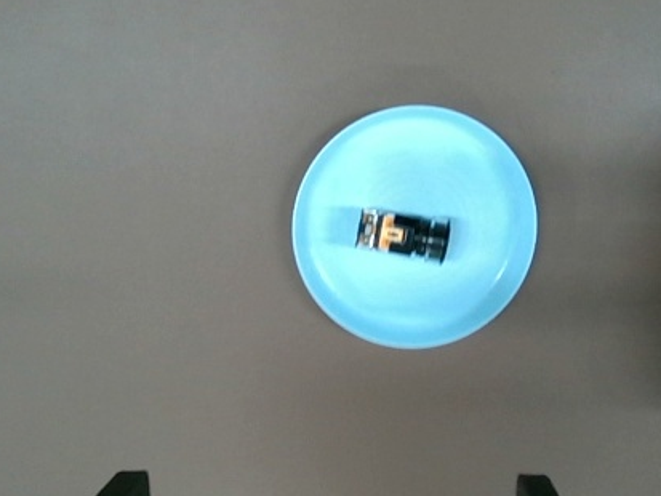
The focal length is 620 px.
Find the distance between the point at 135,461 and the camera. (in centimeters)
~54.2cm.
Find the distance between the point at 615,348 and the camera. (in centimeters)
~50.3cm.
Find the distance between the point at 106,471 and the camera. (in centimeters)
~54.5cm.
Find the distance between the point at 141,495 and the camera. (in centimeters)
~14.8cm.
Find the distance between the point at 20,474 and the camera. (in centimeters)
~54.9cm.
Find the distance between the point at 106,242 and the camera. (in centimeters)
~50.2cm.
